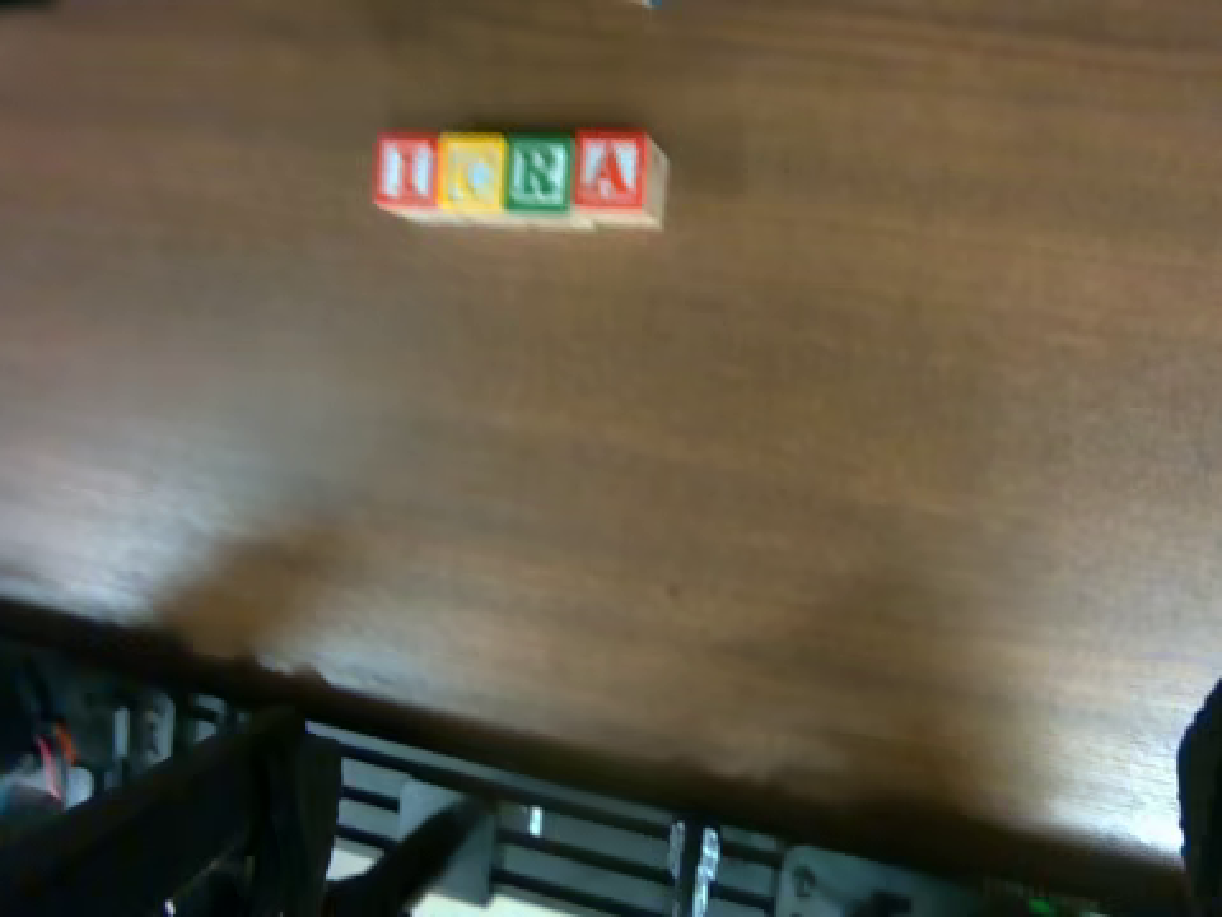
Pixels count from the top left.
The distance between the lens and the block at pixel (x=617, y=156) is 0.330 meters.
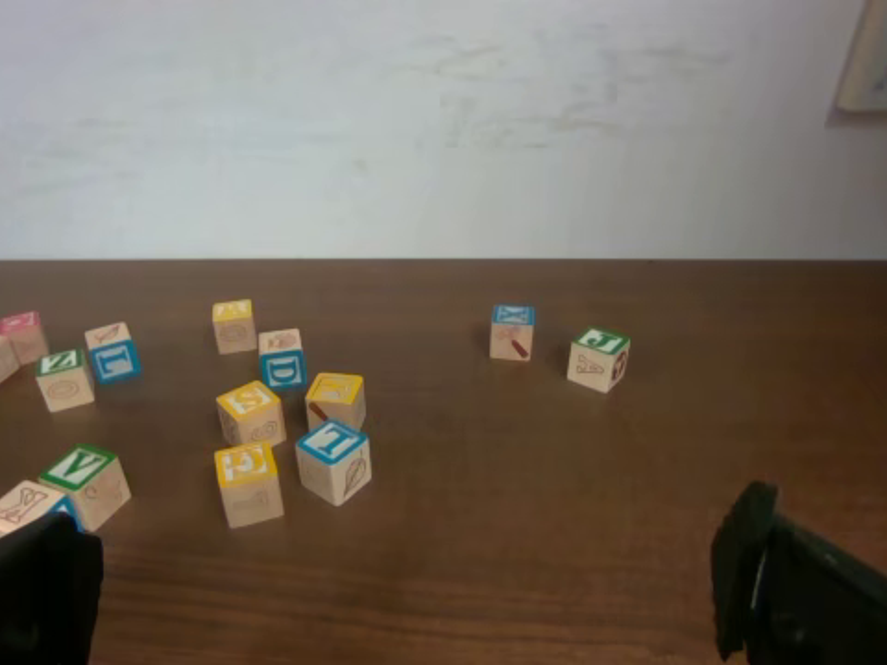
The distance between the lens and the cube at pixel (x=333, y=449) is 0.325 meters.
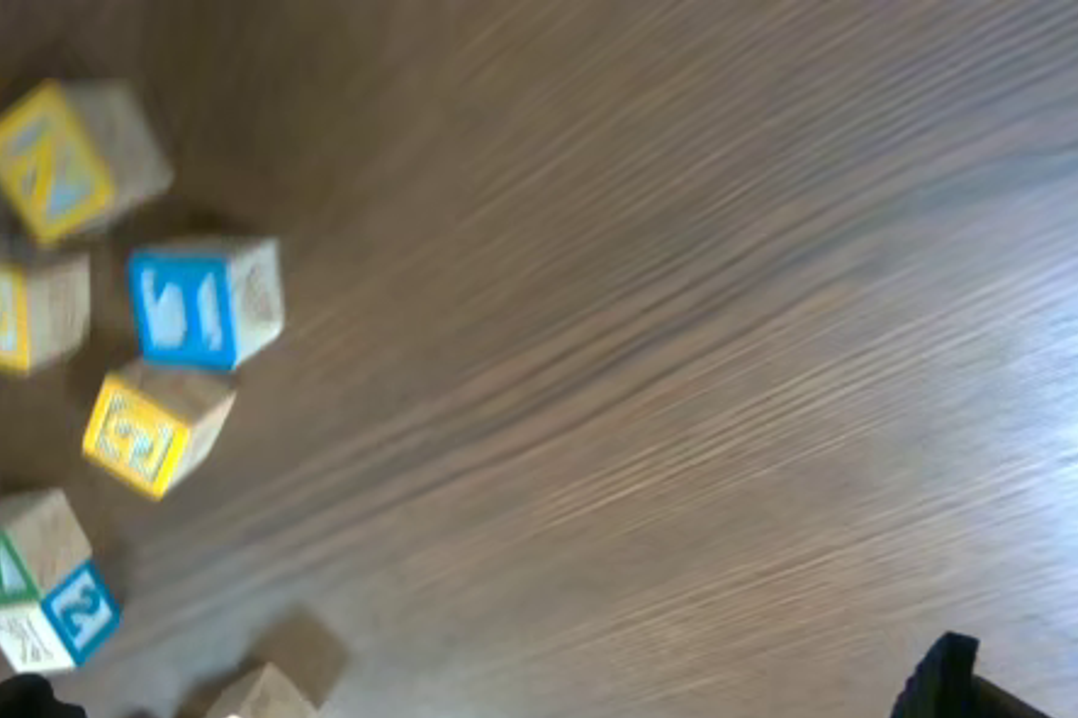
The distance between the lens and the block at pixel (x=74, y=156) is 0.206 meters.
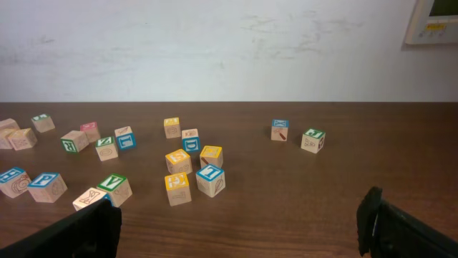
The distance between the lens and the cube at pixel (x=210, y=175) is 0.326 meters.
